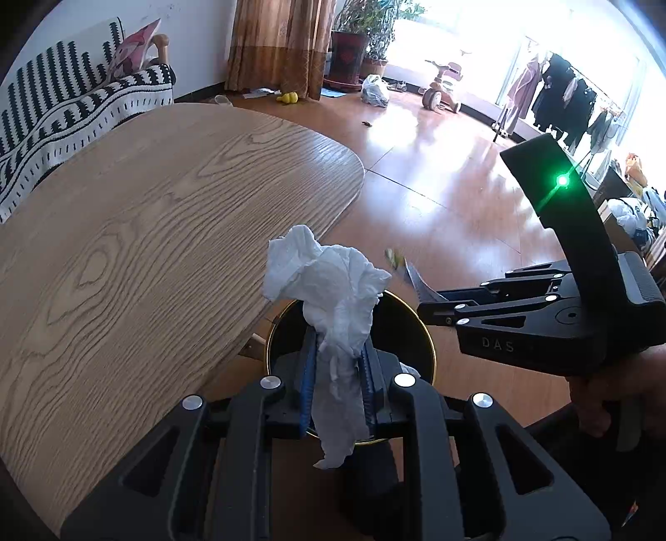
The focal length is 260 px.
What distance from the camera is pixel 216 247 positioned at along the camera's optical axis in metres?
0.18

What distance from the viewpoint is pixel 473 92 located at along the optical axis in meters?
2.13

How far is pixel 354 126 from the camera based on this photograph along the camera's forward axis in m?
1.41

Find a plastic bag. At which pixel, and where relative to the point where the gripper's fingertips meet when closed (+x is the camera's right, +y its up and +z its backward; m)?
(374, 89), offset (0.334, 1.506, -1.567)

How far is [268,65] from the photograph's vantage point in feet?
4.89

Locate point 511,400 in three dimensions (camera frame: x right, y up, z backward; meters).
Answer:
(0.530, -0.390, -0.554)

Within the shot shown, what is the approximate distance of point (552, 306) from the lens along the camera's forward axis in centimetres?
8.8

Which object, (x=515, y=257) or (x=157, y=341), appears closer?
(x=157, y=341)

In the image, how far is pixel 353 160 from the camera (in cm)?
27.7

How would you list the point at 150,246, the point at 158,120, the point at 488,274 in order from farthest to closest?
the point at 488,274 > the point at 158,120 > the point at 150,246

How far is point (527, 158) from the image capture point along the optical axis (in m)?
0.08

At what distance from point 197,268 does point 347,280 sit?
0.12m

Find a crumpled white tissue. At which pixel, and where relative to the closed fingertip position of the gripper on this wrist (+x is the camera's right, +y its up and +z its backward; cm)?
[328,286], offset (-0.2, 2.7, 1.6)

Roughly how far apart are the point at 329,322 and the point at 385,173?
111.2 cm

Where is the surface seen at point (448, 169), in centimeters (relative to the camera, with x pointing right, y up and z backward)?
(64.8, 56.2, -126.3)

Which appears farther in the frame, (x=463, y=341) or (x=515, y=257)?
(x=515, y=257)

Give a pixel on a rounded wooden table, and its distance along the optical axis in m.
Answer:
(166, 232), 0.179 m

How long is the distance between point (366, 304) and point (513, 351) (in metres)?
0.07

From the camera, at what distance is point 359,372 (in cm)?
9.4

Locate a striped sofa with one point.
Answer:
(75, 104)

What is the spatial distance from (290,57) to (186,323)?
6.621 feet
